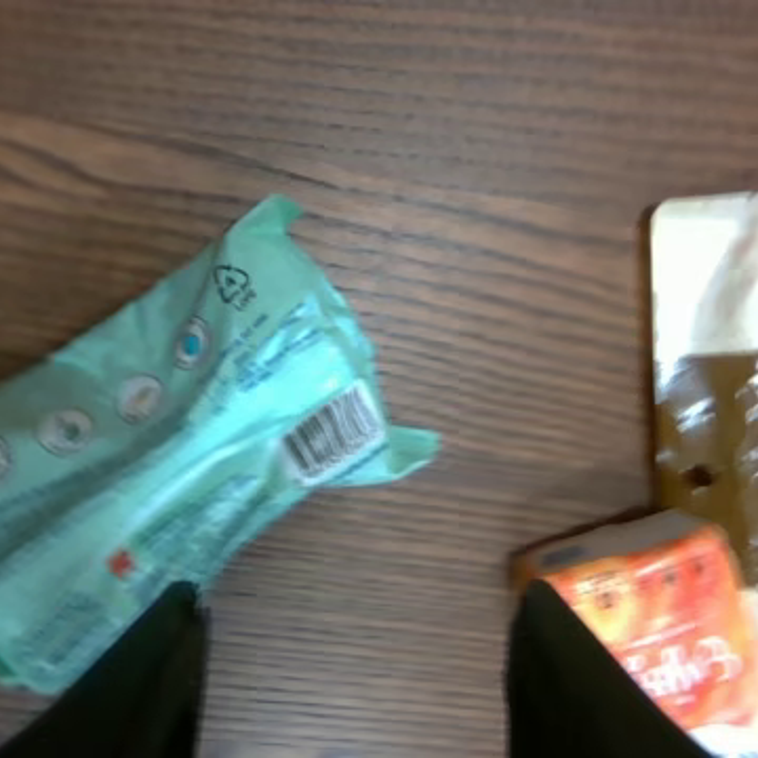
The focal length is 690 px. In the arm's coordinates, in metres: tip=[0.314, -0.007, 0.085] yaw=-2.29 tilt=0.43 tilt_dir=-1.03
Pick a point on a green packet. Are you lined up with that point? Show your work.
Green packet: pixel (135, 474)
Where the gripper would land: (275, 485)
Gap right in the picture: about -0.032 m
Gap up in the picture: about 0.011 m
Picture right, in the arm's axes = (cos(yaw), sin(yaw)) = (cos(-2.29), sin(-2.29)) = (-0.659, -0.752)
Picture up, in the arm's axes = (-sin(yaw), cos(yaw)) = (0.752, -0.659)
Move = gap right * picture right + gap up * picture up = -0.032 * (-0.659, -0.752) + 0.011 * (0.752, -0.659) = (0.029, 0.017) m
Target = tip + move = (0.314, -0.007) + (0.029, 0.017) = (0.343, 0.010) m
Length of the move = sqrt(0.029^2 + 0.017^2) = 0.034 m
Lined up (within 0.02 m)? 0.034 >= 0.02, so no
